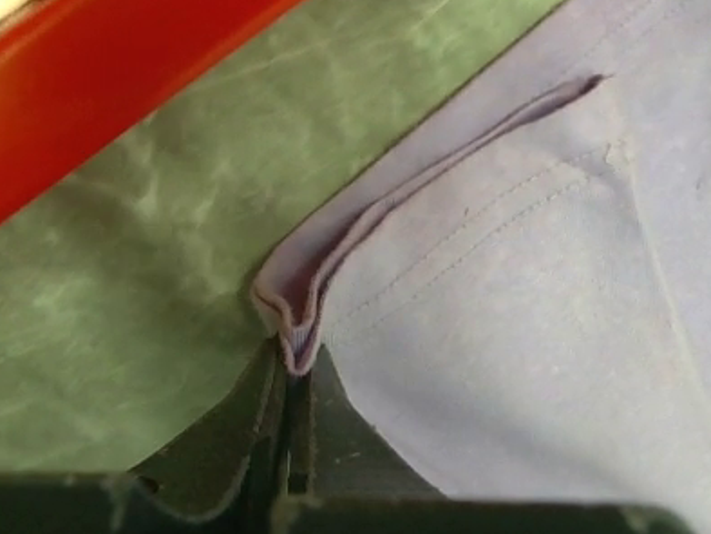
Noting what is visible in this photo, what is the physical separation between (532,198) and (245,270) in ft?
0.244

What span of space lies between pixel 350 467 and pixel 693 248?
0.519 ft

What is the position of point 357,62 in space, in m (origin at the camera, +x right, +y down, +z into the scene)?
(0.000, -0.045, 0.155)

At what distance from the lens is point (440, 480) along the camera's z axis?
197 millimetres

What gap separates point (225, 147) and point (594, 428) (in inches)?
5.30

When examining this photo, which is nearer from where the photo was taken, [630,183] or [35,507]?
[35,507]

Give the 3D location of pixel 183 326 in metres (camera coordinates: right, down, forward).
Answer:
(-0.039, 0.014, 0.160)

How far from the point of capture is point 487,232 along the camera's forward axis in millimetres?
178

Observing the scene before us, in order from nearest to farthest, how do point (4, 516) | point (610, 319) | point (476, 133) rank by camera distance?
point (4, 516)
point (476, 133)
point (610, 319)

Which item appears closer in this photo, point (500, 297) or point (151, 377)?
point (151, 377)

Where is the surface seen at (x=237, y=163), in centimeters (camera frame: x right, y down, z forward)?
(-2.5, -2.2, 15.3)

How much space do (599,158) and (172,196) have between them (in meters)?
0.107

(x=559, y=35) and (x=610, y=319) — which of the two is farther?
(x=610, y=319)

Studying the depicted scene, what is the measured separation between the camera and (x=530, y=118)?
0.173 m

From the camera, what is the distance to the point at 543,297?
0.188 meters

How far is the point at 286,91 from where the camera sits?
0.151 m

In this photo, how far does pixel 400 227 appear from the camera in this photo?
0.170 meters

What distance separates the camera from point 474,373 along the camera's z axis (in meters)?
0.186

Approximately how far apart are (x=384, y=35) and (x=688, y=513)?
0.614 ft

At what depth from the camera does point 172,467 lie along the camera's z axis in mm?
81

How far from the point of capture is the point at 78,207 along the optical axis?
0.144 m

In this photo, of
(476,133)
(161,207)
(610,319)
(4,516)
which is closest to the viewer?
(4,516)

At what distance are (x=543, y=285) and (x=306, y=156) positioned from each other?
0.073m
